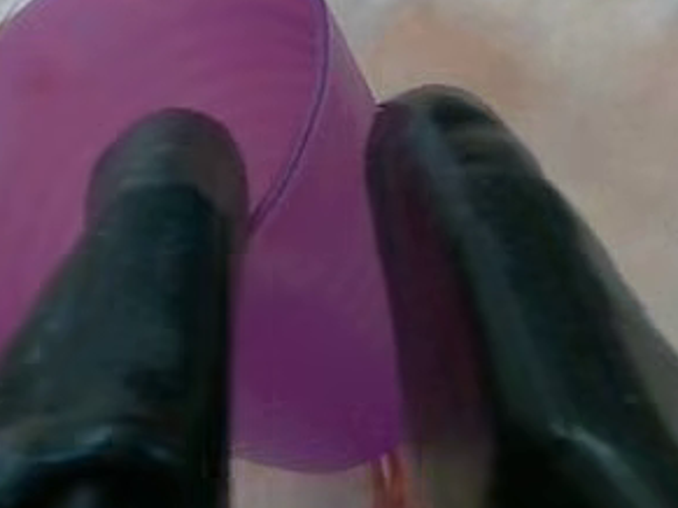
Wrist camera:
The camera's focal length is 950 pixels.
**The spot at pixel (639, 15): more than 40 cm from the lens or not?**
no

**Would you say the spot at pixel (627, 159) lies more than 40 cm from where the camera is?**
no

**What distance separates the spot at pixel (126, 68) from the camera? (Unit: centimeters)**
The photo places the spot at pixel (126, 68) at a depth of 16.5 cm.

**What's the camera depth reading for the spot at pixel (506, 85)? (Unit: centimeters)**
In this image, the depth of the spot at pixel (506, 85) is roughly 21.0 cm.

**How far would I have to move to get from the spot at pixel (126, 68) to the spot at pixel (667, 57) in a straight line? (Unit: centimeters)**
The segment joining the spot at pixel (126, 68) and the spot at pixel (667, 57) has a length of 11.0 cm.

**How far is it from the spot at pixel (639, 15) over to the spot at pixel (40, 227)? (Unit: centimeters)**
From the spot at pixel (639, 15) to the spot at pixel (40, 227) it is 13.3 cm.

